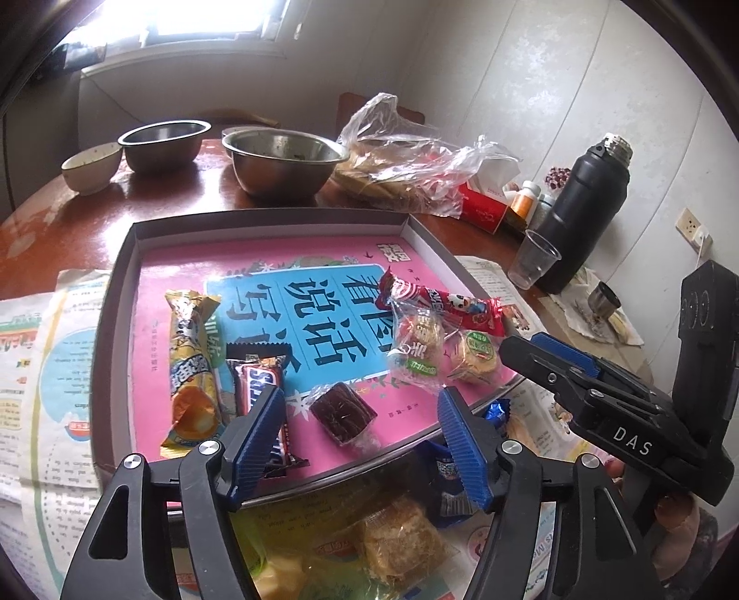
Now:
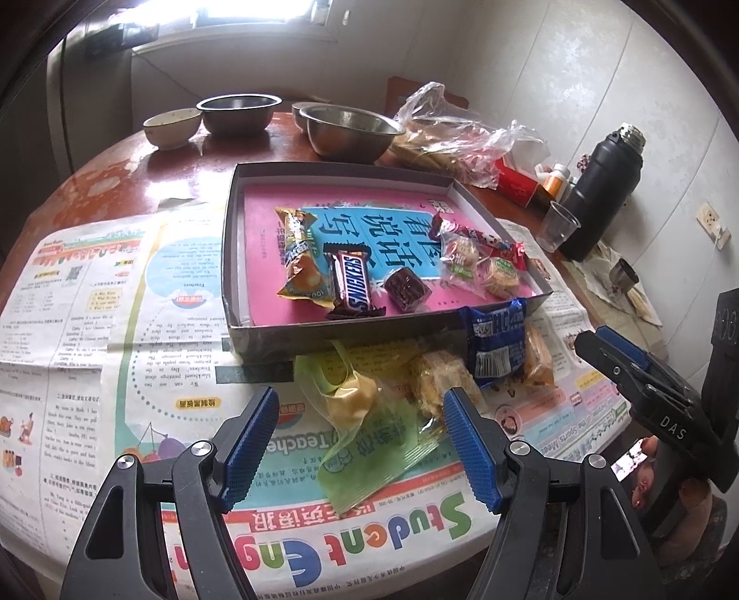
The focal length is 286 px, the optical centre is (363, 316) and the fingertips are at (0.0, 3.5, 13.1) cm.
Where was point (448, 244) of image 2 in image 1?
[402, 324]
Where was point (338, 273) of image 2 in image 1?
[243, 399]
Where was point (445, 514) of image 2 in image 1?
out of view
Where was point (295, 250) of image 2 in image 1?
[178, 376]
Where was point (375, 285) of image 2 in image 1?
[299, 403]
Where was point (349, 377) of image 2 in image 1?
[264, 566]
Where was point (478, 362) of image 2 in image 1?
[444, 502]
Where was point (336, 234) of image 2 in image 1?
[248, 320]
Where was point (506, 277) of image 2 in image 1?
[481, 360]
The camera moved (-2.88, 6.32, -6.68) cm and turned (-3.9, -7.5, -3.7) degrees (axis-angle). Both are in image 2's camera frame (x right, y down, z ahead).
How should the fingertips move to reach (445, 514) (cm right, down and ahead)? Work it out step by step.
In image 1: out of view, so can't triangulate
Depth ≈ 14.3 cm
Right of the camera ≈ 5.2 cm
Down from the camera ≈ 12.5 cm
From the fingertips = (right, down, depth) - fingertips = (5.2, 12.5, 14.3) - (0.0, 3.5, 13.1) = (5.2, 9.0, 1.2) cm
Would the fingertips close on that exact spot? no
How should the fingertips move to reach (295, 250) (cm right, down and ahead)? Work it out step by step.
In image 1: (178, 376)
Lens distortion: too large to triangulate
Depth ≈ 19.7 cm
Right of the camera ≈ -4.9 cm
Down from the camera ≈ -4.7 cm
From the fingertips = (right, down, depth) - fingertips = (-4.9, -4.7, 19.7) - (0.0, 3.5, 13.1) = (-4.9, -8.2, 6.6) cm
Would the fingertips close on that exact spot? no
